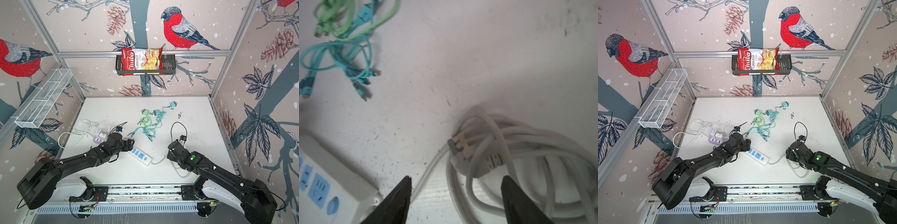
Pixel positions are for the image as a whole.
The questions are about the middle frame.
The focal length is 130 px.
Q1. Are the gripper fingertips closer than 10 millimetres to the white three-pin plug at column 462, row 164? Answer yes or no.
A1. No.

